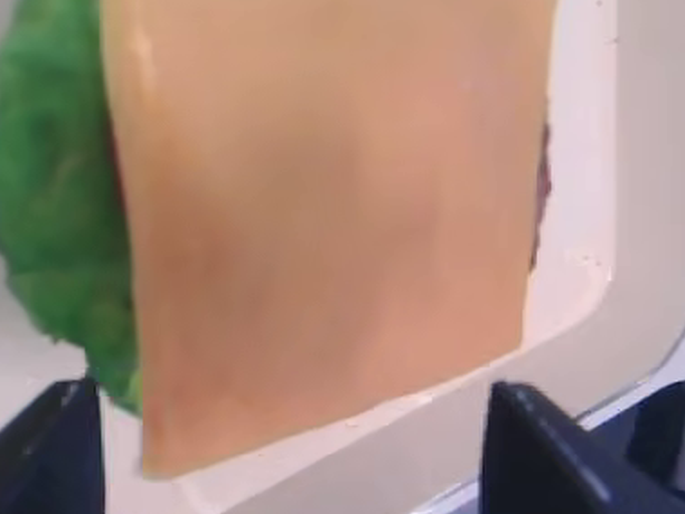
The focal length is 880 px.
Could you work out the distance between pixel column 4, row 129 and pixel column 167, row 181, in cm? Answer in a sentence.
The distance is about 3.5 cm.

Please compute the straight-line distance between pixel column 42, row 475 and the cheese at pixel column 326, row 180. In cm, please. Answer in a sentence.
My estimate is 7.4 cm.

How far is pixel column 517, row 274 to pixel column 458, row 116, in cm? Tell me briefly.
Roughly 4.1 cm.

